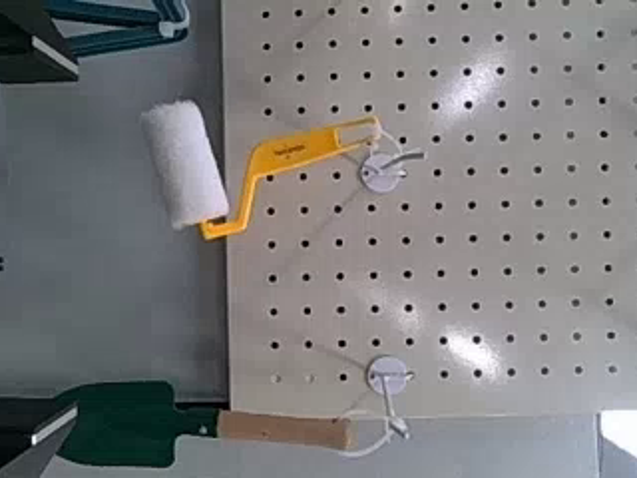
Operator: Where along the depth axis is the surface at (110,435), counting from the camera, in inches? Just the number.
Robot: 11.0
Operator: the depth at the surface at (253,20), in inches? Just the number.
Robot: 14.8
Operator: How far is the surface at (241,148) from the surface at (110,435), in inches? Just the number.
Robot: 9.6
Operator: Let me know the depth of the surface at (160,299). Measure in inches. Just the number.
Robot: 15.7
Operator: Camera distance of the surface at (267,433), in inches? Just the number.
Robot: 11.1
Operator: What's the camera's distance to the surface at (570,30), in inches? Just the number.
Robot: 15.3
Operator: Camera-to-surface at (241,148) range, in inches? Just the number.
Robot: 14.7
